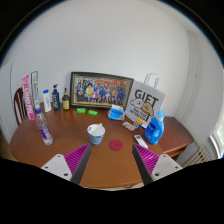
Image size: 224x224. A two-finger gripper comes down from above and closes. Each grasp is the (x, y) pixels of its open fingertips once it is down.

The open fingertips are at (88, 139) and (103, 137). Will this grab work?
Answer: Yes

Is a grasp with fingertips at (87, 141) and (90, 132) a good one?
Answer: Yes

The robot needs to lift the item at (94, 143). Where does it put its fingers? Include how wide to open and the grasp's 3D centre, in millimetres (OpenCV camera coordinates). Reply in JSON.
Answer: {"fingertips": [[86, 136], [103, 139]], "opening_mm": 90, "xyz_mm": [-93, 139, 440]}

